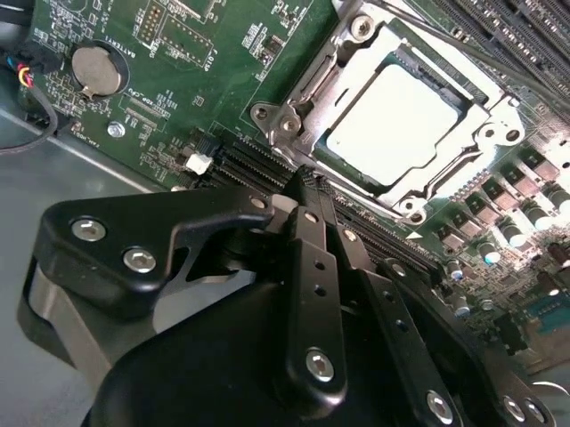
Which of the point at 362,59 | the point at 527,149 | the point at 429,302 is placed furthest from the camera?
the point at 527,149

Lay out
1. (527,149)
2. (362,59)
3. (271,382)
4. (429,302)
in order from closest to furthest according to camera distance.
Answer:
(271,382)
(429,302)
(362,59)
(527,149)

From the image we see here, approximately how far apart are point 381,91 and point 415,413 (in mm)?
113

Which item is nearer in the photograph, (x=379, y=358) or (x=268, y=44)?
(x=379, y=358)

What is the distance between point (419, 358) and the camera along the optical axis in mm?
75

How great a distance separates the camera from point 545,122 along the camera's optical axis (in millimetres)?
147

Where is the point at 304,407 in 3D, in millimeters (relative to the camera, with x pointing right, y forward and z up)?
(3, 58, -33)

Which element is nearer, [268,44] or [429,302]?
[429,302]

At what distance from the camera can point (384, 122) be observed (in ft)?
0.475

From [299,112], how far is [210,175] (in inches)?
2.00

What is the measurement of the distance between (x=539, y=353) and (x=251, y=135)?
203mm

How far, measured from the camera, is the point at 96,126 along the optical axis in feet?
0.541

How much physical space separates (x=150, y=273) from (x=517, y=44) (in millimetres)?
148

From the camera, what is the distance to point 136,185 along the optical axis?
174 millimetres

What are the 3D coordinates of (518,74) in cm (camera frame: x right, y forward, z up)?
(9.1, 13.5, 5.3)

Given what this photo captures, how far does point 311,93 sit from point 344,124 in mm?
18

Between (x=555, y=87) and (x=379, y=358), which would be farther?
(x=555, y=87)

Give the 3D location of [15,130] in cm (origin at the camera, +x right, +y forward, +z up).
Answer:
(-11.9, 15.5, 3.6)

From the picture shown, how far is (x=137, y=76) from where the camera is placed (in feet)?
0.491

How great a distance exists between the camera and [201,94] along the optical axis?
0.152 metres

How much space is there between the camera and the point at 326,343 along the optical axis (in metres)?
0.068

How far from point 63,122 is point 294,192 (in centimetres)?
11.2

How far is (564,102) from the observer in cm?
13.9
